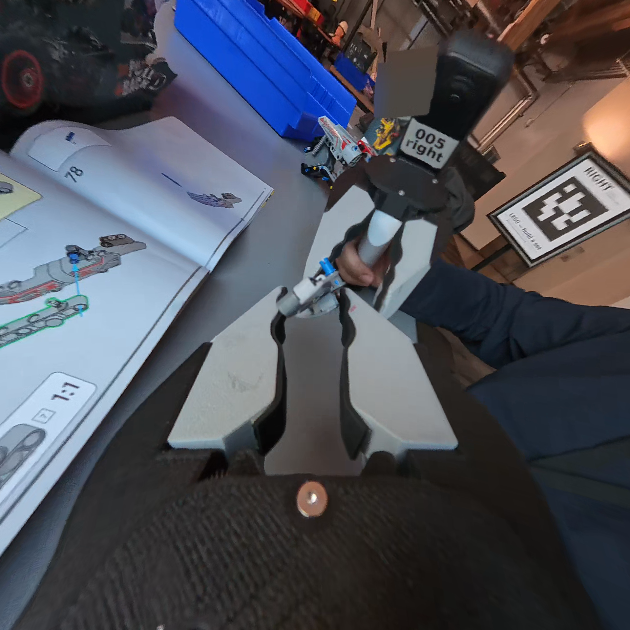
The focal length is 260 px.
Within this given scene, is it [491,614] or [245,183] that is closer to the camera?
[491,614]

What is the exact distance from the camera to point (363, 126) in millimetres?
979

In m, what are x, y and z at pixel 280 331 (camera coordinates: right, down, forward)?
(-0.014, 0.007, 0.107)

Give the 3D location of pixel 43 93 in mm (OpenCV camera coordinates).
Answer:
(-165, -135, 161)

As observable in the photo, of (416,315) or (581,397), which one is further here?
(416,315)

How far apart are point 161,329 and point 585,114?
6.276 m

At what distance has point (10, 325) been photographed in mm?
110

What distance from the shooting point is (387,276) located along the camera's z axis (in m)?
0.178

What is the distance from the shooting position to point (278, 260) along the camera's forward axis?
0.259m

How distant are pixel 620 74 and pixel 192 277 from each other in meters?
6.242

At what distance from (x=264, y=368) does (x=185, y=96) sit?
1.355ft

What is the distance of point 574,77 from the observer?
4.199 m

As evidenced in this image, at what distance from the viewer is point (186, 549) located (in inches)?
1.72

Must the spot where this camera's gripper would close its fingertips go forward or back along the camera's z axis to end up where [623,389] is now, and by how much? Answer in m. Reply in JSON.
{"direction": "forward", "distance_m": 0.088}

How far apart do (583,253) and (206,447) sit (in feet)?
17.471

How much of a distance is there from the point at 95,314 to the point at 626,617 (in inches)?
14.03

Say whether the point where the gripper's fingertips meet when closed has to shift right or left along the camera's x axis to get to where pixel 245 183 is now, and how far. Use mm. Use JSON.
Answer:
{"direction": "left", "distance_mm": 79}

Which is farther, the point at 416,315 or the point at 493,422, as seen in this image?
the point at 416,315

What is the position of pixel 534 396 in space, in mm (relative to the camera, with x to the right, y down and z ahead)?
(232, 87, 279)

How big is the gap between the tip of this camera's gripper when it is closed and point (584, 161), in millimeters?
1155

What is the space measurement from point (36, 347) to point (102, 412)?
0.038 metres

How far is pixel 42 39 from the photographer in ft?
0.473

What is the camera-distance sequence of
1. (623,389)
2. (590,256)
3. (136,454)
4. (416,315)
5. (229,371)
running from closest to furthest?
(136,454), (229,371), (623,389), (416,315), (590,256)

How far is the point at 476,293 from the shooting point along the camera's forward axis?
365 mm

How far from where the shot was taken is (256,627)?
37mm

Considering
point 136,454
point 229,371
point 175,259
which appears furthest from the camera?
point 175,259

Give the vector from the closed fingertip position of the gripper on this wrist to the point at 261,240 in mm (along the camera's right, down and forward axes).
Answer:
(-52, -59, 109)
